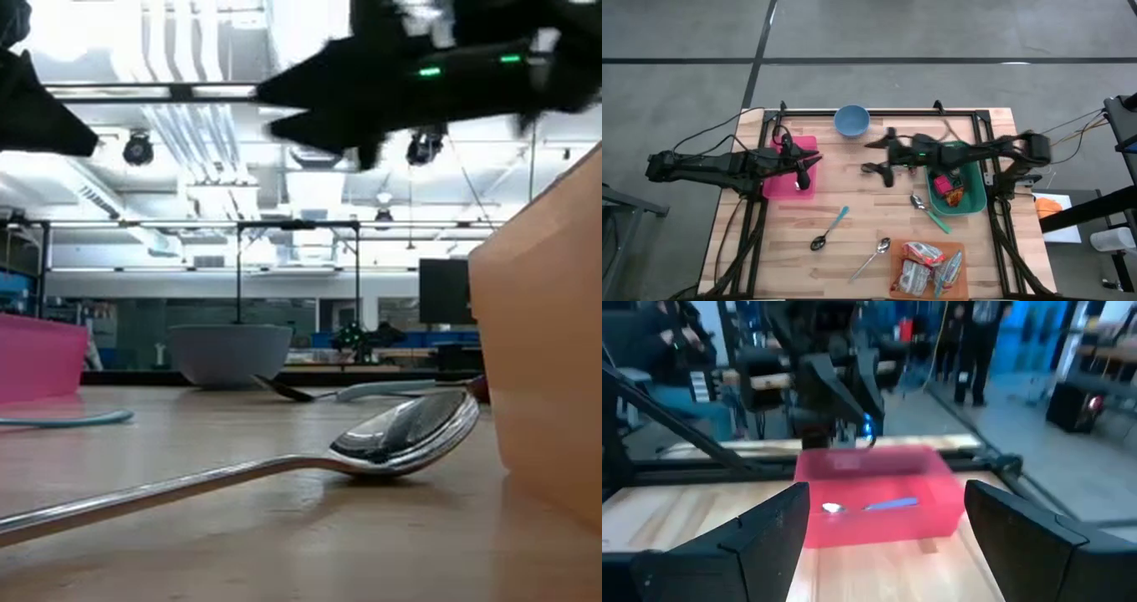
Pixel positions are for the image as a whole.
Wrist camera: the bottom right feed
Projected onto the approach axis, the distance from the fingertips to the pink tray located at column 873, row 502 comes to 32 centimeters.
